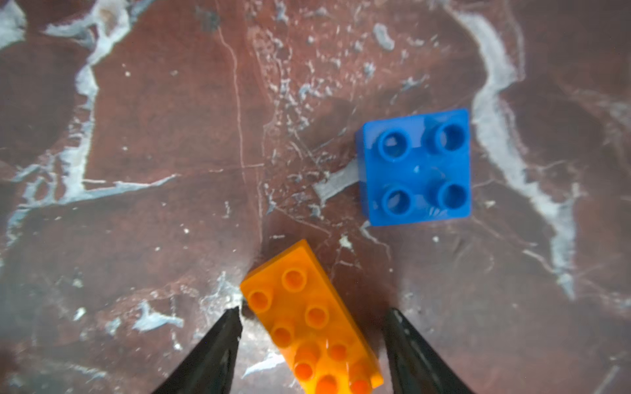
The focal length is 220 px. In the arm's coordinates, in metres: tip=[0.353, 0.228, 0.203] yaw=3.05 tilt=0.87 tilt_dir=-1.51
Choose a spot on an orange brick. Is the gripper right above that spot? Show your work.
Orange brick: pixel (288, 290)
Spot straight below the gripper: (311, 320)
Offset right in the picture ≈ -0.007 m
Offset up in the picture ≈ 0.010 m
Picture right, in the arm's axes = (cos(yaw), sin(yaw)) = (cos(3.05), sin(3.05)) = (-0.996, 0.091)
Picture up, in the arm's axes = (-sin(yaw), cos(yaw)) = (-0.091, -0.996)
Move = offset right · picture right + offset up · picture up = -0.007 · (-0.996, 0.091) + 0.010 · (-0.091, -0.996) = (0.006, -0.011) m
Goal = tip + move = (0.353, 0.228) + (0.006, -0.011) = (0.359, 0.217) m
Length of the move = √(0.006² + (-0.011)²) = 0.013 m
Lined up (within 0.02 m)? 0.013 < 0.02, so yes
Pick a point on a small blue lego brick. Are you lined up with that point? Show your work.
Small blue lego brick: pixel (412, 151)
Spot straight below the gripper: (311, 320)
Offset right in the picture ≈ 0.041 m
Offset up in the picture ≈ 0.053 m
Picture right, in the arm's axes = (cos(yaw), sin(yaw)) = (cos(3.05), sin(3.05)) = (-0.996, 0.091)
Picture up, in the arm's axes = (-sin(yaw), cos(yaw)) = (-0.091, -0.996)
Move = offset right · picture right + offset up · picture up = 0.041 · (-0.996, 0.091) + 0.053 · (-0.091, -0.996) = (-0.046, -0.049) m
Goal = tip + move = (0.353, 0.228) + (-0.046, -0.049) = (0.307, 0.179) m
Length of the move = √((-0.046)² + (-0.049)²) = 0.067 m
Lined up (within 0.02 m)? 0.067 ≥ 0.02, so no
